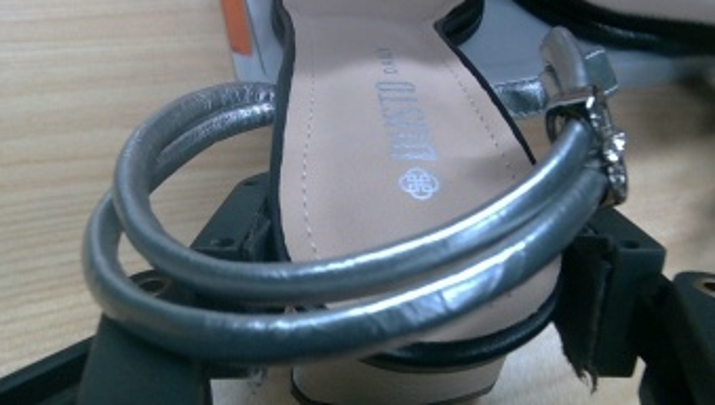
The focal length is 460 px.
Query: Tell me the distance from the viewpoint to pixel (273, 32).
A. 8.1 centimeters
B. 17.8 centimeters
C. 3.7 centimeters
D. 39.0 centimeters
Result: B
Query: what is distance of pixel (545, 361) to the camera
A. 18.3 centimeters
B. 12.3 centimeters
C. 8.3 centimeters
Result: B
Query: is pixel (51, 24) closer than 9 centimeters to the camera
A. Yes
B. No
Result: B
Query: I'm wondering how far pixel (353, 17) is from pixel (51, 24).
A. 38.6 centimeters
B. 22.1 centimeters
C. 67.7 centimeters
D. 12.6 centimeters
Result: D
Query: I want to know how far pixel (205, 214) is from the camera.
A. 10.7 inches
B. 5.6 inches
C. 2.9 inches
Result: B
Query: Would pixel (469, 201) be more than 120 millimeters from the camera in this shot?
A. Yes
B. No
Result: B
